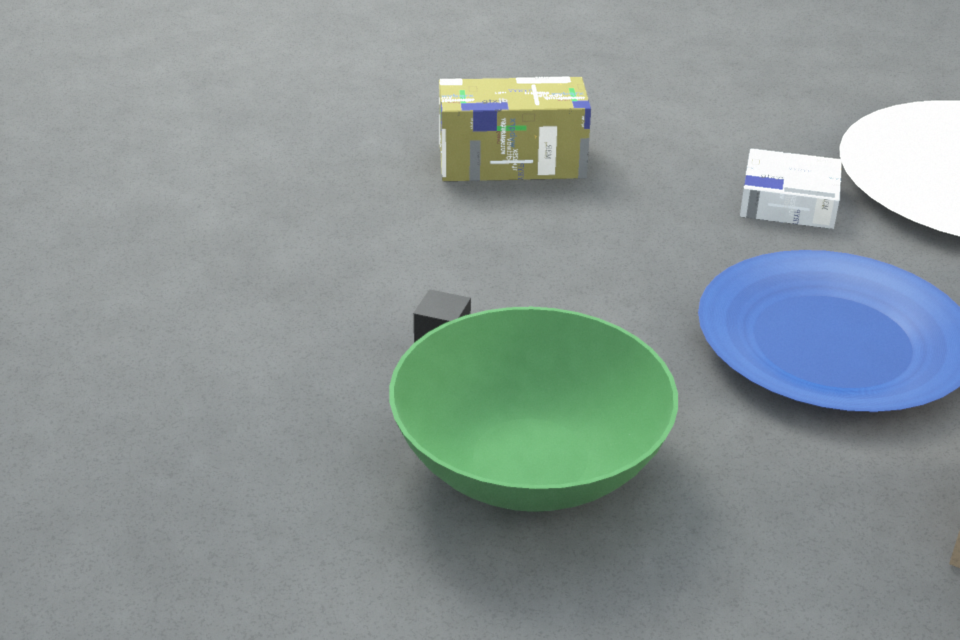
Is the gap between the camera and the bowl @ (533, 406) smaller than 170 centimeters? Reply YES or NO.
YES.
hey which is further back, the box @ (514, 128) or the plate @ (834, 330)
The box, by depth.
How far off is point (122, 13) from whoever took this picture? Report lengths in centimetres.
Somewhere near 147.5 centimeters.
Can you measure the bowl @ (533, 406) to point (771, 290)? Report lengths in centimetres.
That's roughly 23.7 centimeters.
